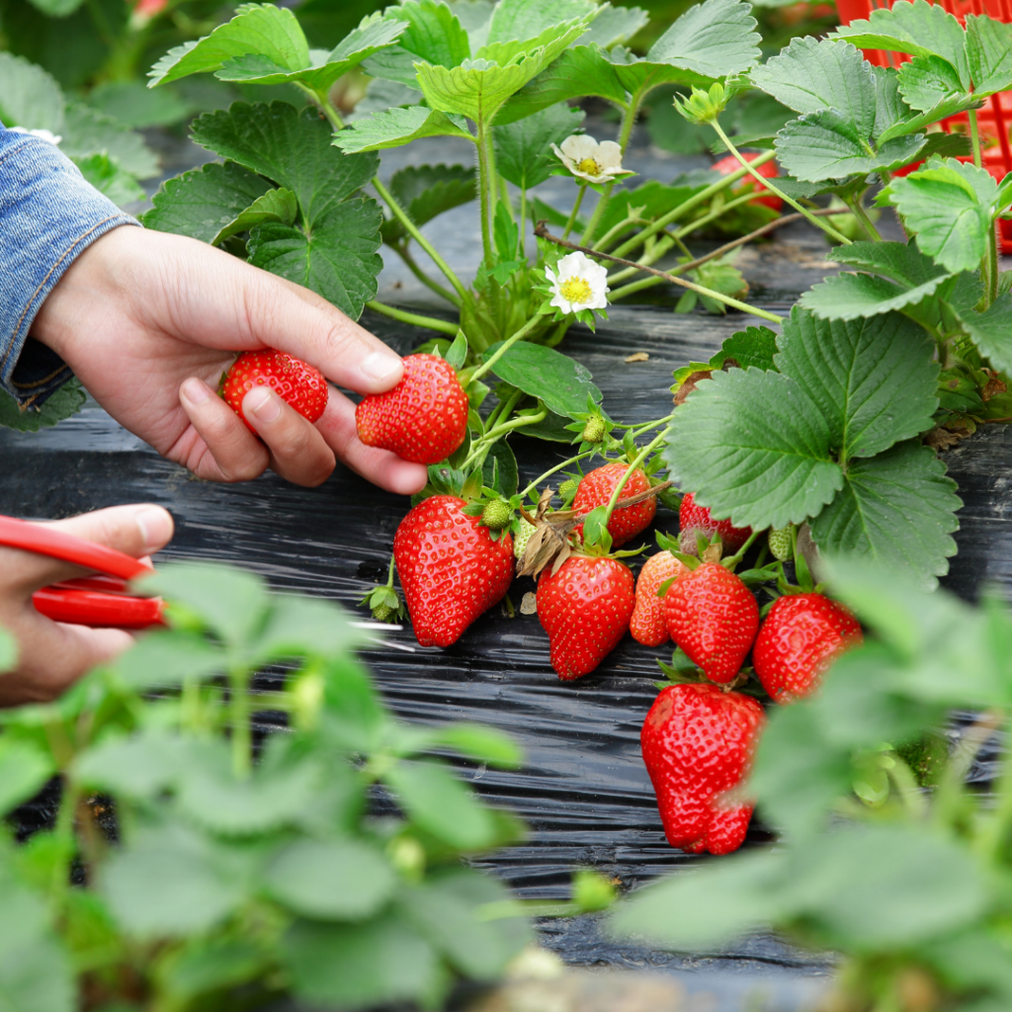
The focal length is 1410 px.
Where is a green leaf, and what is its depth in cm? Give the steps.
Location: (287, 153)
Opposite edges: (204, 115), (364, 185)
Apparent size = sqrt((364 - 204)^2 + (185 - 115)^2) = 175 px
True size: about 6.4 cm
Distance = focal length * true size / apparent size = 1410 * 6.4 / 175 = 51.6 cm
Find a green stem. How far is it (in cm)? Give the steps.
Location: (692, 204)
Opposite edges: (616, 254), (775, 153)
Apparent size = sqrt((775 - 616)^2 + (254 - 153)^2) = 188 px
True size: about 7.4 cm
Distance = focal length * true size / apparent size = 1410 * 7.4 / 188 = 55.5 cm
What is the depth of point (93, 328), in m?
0.504
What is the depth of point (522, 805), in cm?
43.2
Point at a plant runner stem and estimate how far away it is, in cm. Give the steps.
Location: (660, 275)
Opposite edges: (535, 229), (784, 321)
Apparent size = sqrt((784 - 535)^2 + (321 - 229)^2) = 265 px
True size: about 9.1 cm
Distance = focal length * true size / apparent size = 1410 * 9.1 / 265 = 48.4 cm
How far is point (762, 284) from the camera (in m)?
0.593
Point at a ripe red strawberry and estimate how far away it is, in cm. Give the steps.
Location: (701, 763)
Opposite edges: (699, 684), (701, 852)
Apparent size = sqrt((701 - 699)^2 + (852 - 684)^2) = 168 px
True size: about 4.8 cm
Distance = focal length * true size / apparent size = 1410 * 4.8 / 168 = 40.3 cm
